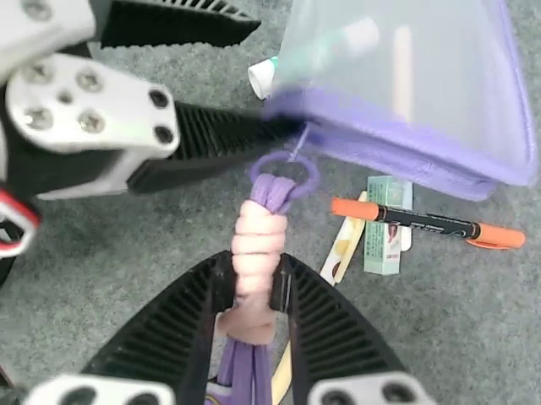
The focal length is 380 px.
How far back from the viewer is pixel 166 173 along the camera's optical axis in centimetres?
11.0

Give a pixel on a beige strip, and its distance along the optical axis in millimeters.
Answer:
(341, 249), 232 millimeters

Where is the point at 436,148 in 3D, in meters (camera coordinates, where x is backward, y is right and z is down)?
(-0.158, 0.065, -0.022)

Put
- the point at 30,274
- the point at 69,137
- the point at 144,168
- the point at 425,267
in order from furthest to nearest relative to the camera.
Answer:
the point at 425,267
the point at 30,274
the point at 144,168
the point at 69,137

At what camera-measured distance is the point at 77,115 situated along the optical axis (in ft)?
0.277

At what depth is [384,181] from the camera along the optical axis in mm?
227

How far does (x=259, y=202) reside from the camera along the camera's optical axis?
0.124 metres

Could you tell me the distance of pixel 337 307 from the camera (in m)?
0.102

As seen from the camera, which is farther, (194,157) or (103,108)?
(194,157)

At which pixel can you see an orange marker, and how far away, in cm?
[422,221], 22.4 cm

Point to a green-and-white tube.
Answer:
(265, 78)

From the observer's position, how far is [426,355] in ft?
0.800

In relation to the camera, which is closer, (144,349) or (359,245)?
(144,349)

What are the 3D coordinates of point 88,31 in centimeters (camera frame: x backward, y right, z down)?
(-9.0, -4.5, -4.0)

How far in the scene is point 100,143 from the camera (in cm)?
8.7

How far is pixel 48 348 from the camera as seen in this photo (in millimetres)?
215

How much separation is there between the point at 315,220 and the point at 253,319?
12.4cm

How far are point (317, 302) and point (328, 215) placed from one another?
0.139 meters

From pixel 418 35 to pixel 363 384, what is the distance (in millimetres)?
216

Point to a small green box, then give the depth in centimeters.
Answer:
(388, 245), 22.9 centimeters

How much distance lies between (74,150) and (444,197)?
228 mm
